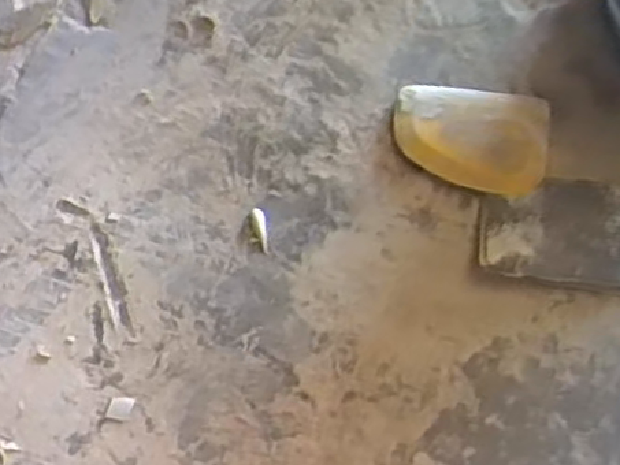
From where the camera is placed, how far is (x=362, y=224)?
0.572 meters

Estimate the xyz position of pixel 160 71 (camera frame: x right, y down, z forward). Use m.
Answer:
(-0.100, -0.107, 0.574)

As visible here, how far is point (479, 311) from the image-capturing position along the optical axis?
56.8cm

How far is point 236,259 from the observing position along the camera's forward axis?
568 mm

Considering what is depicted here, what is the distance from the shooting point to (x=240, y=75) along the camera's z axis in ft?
1.885

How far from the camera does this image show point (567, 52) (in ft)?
1.899

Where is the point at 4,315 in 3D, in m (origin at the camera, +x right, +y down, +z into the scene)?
(-0.203, 0.055, 0.560)

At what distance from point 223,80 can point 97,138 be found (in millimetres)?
93

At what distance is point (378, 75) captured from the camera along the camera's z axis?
57.7cm

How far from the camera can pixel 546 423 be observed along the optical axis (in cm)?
56.0

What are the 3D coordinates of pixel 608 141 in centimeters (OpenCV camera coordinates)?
(19.4, -5.9, 57.4)

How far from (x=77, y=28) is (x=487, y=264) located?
312 millimetres

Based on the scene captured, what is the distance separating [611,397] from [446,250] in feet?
0.467

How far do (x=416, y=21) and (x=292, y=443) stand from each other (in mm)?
291

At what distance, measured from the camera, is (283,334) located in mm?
566

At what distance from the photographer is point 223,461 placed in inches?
22.05

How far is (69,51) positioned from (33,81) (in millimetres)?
31

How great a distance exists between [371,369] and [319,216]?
0.352 ft
